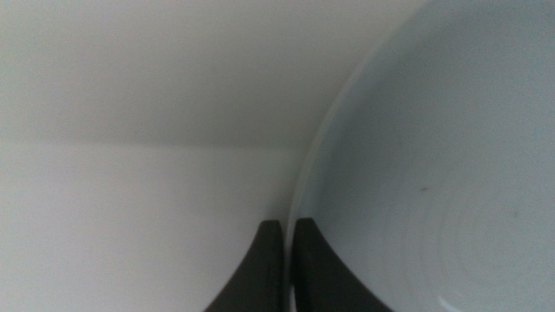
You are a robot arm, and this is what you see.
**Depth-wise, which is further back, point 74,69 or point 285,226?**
Between point 74,69 and point 285,226, the more distant from the lens is point 285,226.

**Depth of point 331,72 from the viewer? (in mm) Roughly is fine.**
The range from the camera to point 331,72 is 117mm.

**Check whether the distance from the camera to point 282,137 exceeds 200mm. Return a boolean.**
false

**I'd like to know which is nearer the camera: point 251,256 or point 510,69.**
Depth-wise, of point 251,256 and point 510,69, the nearer is point 251,256.

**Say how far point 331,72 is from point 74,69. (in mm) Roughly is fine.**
The distance from point 331,72 to point 74,69 is 71mm.

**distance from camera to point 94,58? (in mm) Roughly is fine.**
The distance from the camera to point 94,58 is 103mm.

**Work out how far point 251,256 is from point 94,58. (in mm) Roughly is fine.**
Measured in 3D, the distance from point 251,256 to point 94,58 is 65mm.

